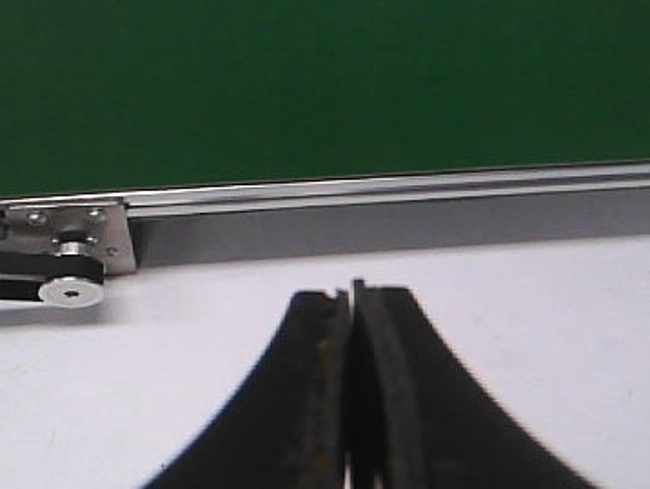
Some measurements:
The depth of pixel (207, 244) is 450 mm.
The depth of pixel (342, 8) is 436 mm.
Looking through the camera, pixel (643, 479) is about 407 mm away.
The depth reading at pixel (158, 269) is 442 mm.
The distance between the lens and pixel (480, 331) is 436 mm.
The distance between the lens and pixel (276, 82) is 413 mm.
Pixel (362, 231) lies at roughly 458 mm from the camera.
